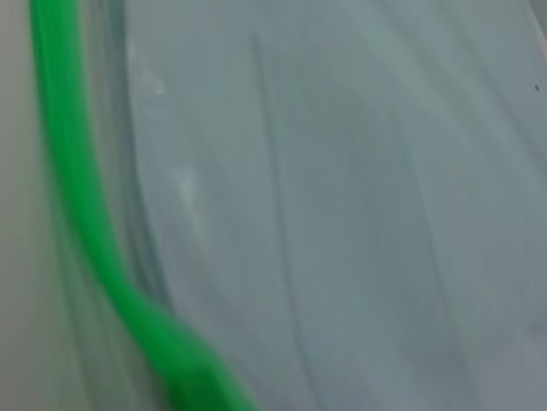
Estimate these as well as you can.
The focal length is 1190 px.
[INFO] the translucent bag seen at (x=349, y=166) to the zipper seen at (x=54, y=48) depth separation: 6.3cm.
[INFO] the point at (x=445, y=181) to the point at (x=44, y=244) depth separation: 12.1cm.
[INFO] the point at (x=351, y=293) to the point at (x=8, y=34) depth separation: 4.9cm.
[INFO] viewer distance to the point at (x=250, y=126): 29.0cm.
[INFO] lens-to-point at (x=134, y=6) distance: 27.6cm.
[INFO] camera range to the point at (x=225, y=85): 29.0cm.
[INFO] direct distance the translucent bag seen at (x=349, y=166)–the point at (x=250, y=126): 3.6cm.
